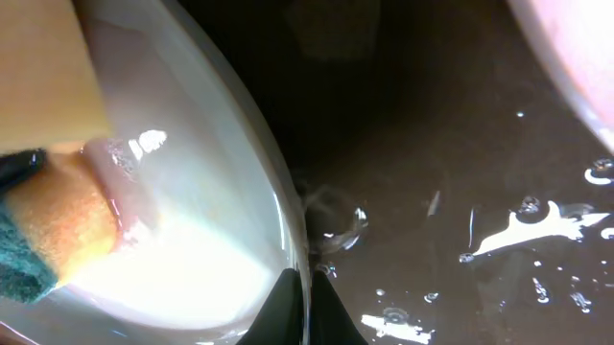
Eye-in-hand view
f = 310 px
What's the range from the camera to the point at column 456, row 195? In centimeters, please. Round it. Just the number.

8

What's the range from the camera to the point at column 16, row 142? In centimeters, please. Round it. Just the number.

8

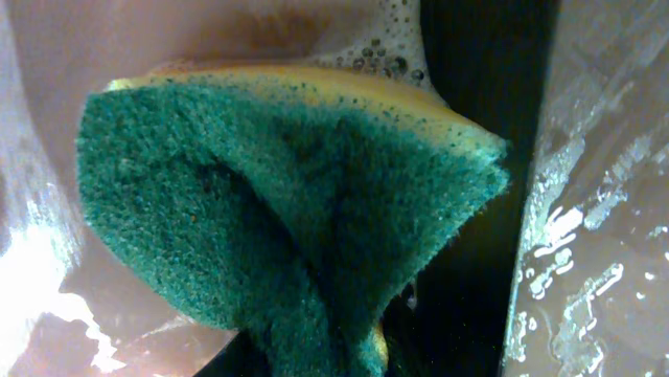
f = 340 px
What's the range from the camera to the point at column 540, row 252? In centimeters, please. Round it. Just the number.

11

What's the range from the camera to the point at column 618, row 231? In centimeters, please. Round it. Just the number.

11

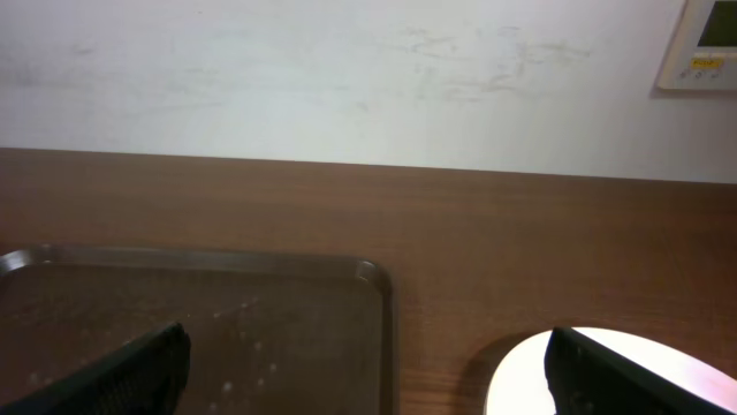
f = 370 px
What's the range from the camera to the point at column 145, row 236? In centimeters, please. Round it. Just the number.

44

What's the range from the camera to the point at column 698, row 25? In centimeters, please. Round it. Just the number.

48

